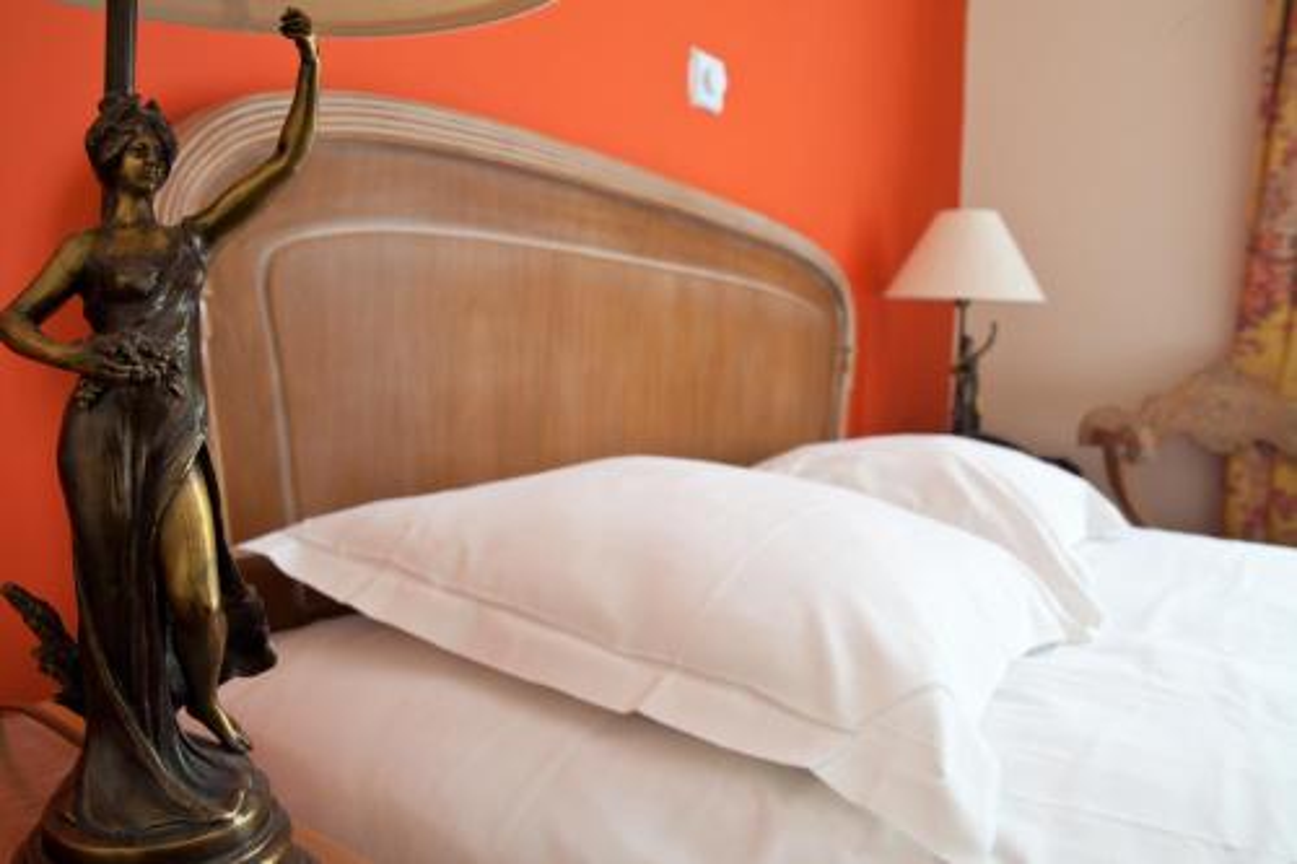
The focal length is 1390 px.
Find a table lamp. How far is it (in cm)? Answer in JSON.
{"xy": [963, 281], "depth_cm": 282.4}
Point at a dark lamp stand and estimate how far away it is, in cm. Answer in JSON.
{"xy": [968, 377], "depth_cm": 310.6}
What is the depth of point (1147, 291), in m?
3.233
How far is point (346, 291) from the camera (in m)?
1.648
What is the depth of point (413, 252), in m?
1.720
